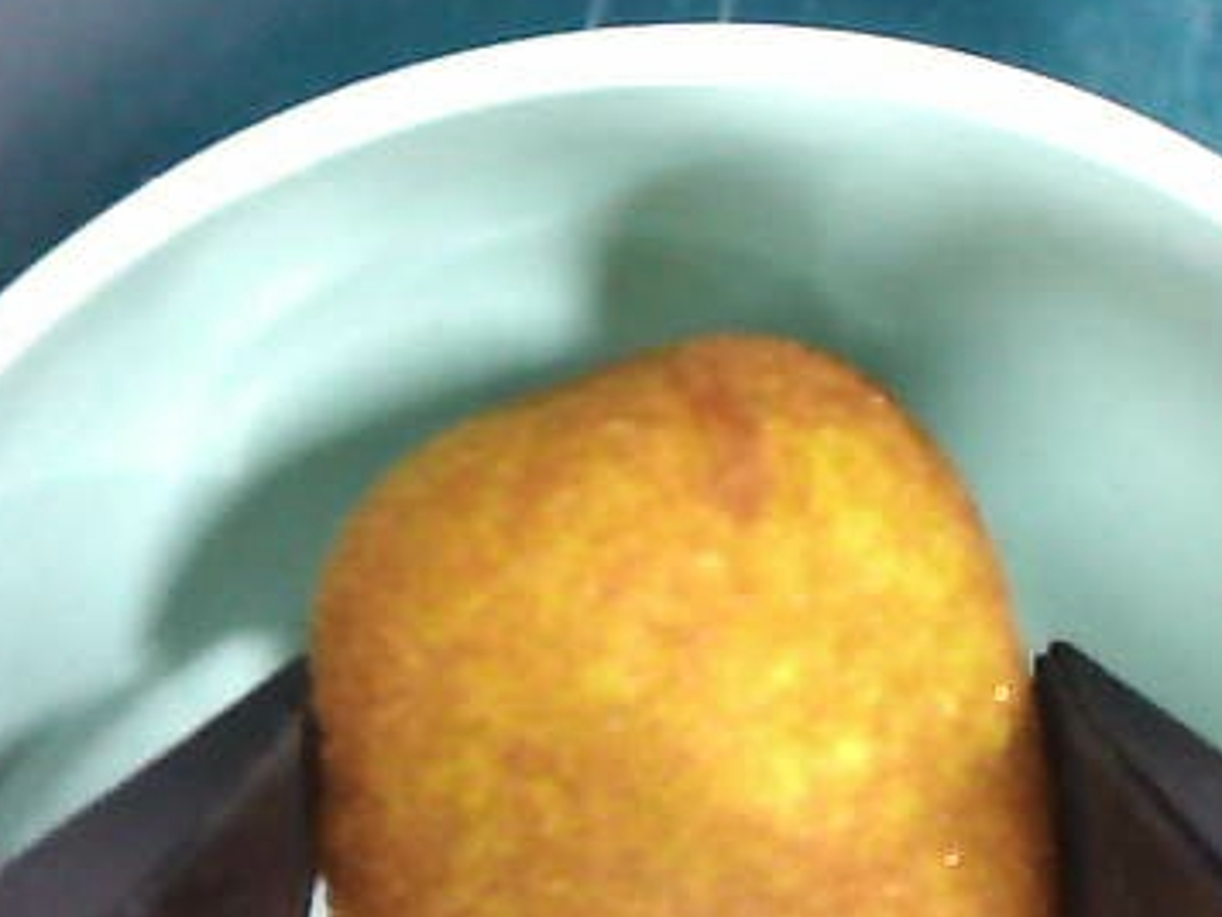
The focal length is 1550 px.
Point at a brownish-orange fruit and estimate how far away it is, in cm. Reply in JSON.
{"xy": [688, 832], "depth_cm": 10.4}
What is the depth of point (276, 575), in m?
0.135
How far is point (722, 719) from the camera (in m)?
0.105
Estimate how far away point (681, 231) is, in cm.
12.8
